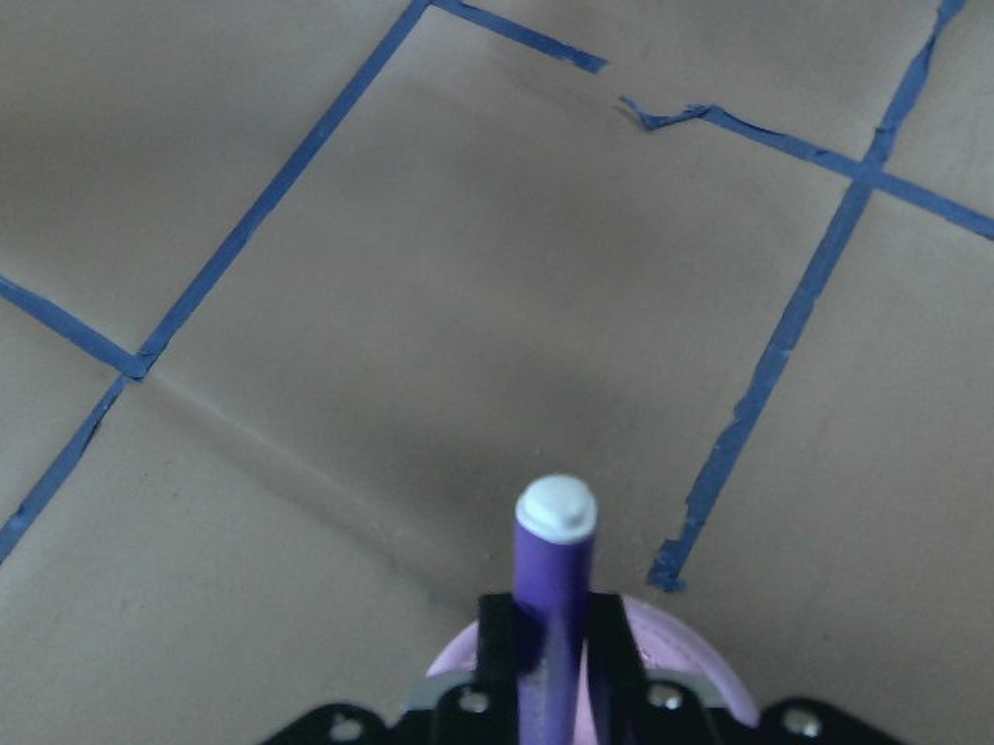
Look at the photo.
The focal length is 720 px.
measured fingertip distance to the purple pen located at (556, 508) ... 4 cm
